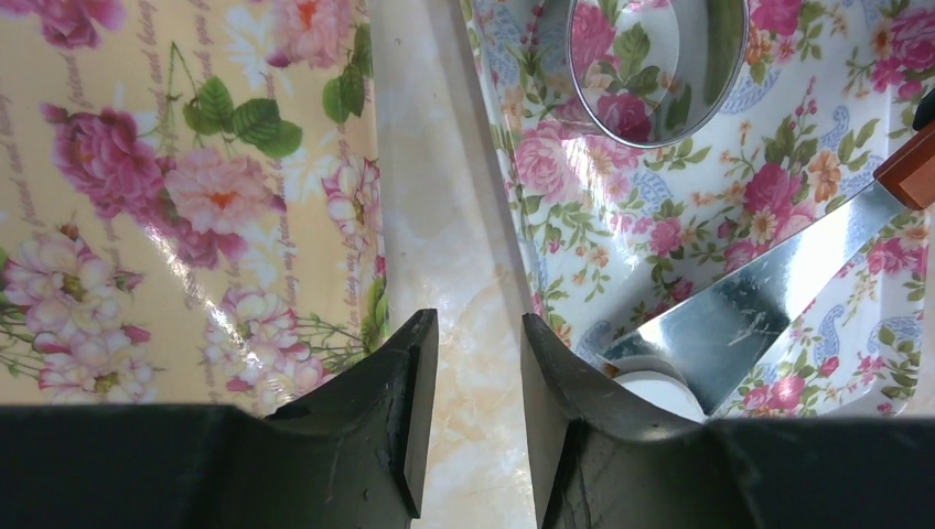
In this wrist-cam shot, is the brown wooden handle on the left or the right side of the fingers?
right
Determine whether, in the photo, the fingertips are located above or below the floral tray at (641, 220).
below
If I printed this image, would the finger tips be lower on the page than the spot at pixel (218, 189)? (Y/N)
Y
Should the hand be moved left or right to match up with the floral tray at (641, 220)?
right
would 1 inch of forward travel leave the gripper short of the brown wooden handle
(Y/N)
Y
